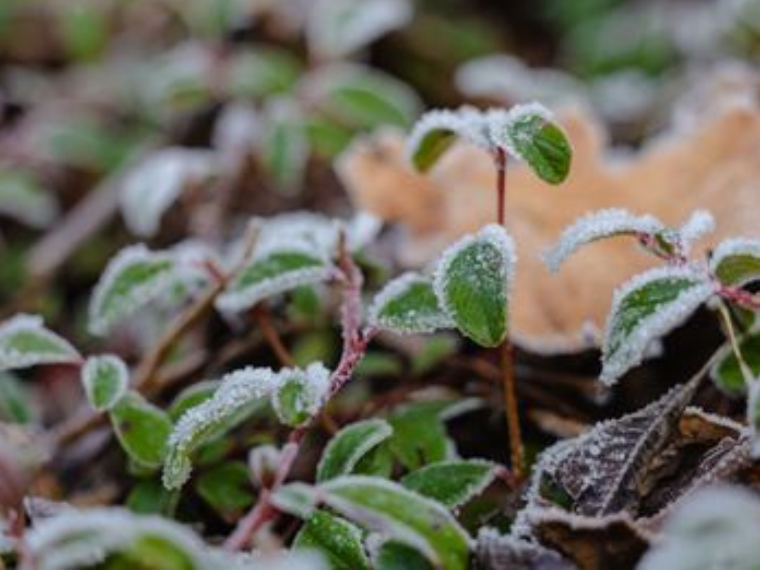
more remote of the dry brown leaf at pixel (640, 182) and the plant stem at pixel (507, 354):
the dry brown leaf
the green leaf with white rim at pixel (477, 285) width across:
1.0 cm
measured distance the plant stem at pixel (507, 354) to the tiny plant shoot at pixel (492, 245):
2.4 cm
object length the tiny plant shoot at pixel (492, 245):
5.0 cm
